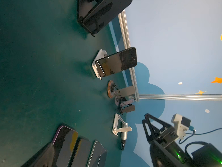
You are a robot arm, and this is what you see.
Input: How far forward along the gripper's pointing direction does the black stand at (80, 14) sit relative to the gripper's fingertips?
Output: 28.4 centimetres along the approach axis.
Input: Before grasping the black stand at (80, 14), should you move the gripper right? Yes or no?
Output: no
